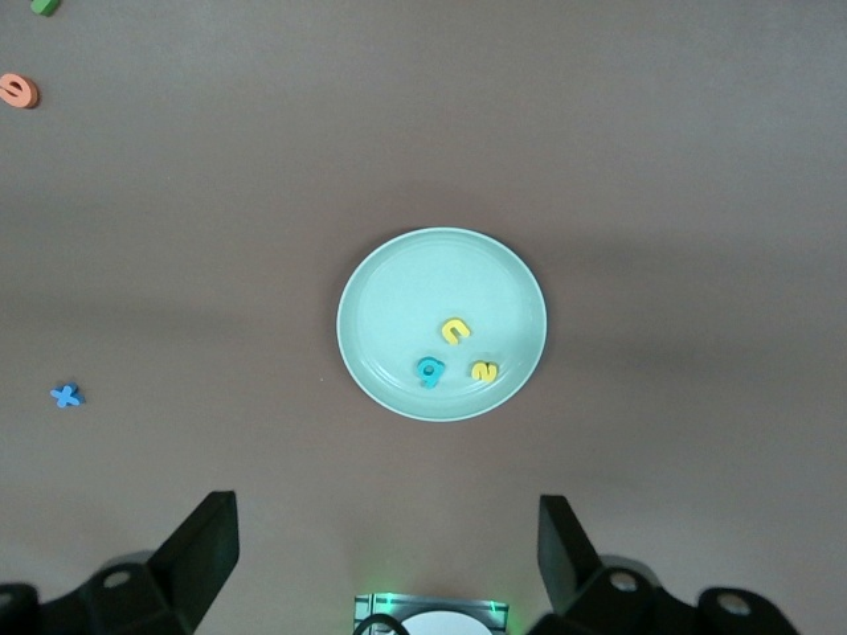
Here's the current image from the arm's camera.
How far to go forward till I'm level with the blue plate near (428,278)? 33.2 centimeters
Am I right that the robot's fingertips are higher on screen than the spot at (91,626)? yes
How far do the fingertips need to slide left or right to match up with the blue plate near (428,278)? right by 1.5 centimeters
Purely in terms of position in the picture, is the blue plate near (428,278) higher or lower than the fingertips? higher
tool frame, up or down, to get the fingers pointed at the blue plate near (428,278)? up
